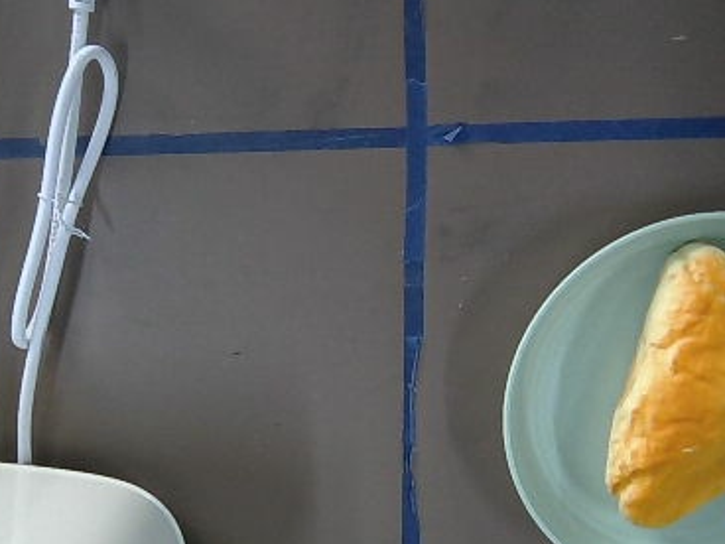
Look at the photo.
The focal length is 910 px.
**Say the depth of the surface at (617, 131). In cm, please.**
45.8

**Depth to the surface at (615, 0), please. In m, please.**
0.449

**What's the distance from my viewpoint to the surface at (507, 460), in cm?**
46.0

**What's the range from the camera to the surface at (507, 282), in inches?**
18.5

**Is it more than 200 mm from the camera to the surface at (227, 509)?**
yes

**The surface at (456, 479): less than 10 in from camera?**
no

